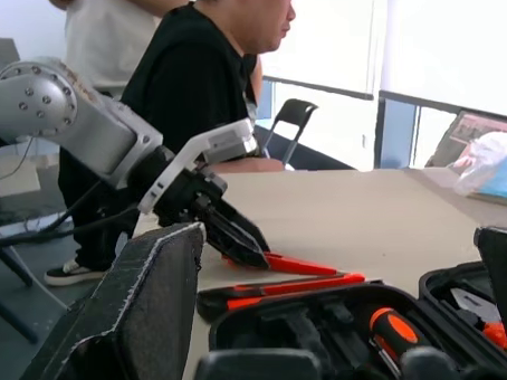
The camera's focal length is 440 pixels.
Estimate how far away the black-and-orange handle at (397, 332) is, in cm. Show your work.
Real size ≈ 2.3 cm
Endpoints: (382, 348), (408, 322)
Size in pixels = sqrt((408 - 382)^2 + (348 - 322)^2) = 37 px
Distance = focal length * real size / size in pixels = 440 * 2.3 / 37 = 27.4 cm
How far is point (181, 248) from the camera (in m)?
0.087
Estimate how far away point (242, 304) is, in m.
0.312
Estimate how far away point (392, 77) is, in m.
1.483
